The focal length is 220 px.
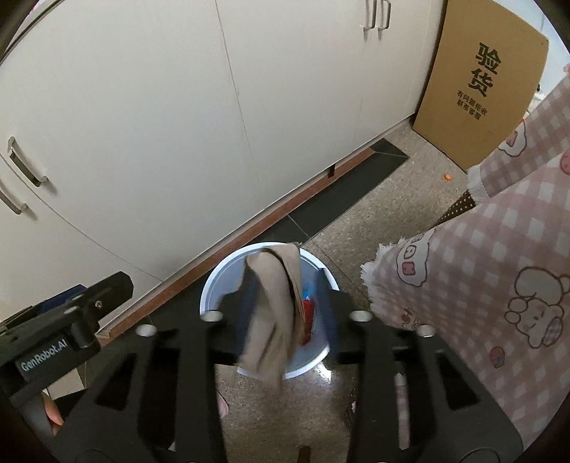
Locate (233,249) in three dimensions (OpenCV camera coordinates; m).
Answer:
(-0.168, 0.094, 0.674)

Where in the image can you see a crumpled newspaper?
(272, 320)

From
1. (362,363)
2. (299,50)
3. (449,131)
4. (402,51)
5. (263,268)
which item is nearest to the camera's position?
(362,363)

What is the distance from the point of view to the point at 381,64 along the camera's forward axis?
473mm

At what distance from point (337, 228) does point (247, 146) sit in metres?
0.40

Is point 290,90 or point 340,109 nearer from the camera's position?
point 290,90

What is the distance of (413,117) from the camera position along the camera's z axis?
93.5 cm

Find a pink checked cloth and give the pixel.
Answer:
[498, 285]

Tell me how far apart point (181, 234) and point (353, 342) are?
1.622 ft

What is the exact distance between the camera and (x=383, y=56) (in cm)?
45.1

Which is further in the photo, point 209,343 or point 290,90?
point 290,90

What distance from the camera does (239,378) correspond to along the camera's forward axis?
0.48m

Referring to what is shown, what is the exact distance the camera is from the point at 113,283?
9.5 centimetres

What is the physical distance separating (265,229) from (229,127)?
398 millimetres

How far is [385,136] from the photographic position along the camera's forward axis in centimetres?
90.0

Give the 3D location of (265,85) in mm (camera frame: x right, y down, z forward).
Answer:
(-38, -243, 344)

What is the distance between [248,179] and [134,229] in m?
0.28

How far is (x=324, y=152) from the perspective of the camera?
63.9 centimetres

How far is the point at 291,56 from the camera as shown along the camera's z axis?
0.32m
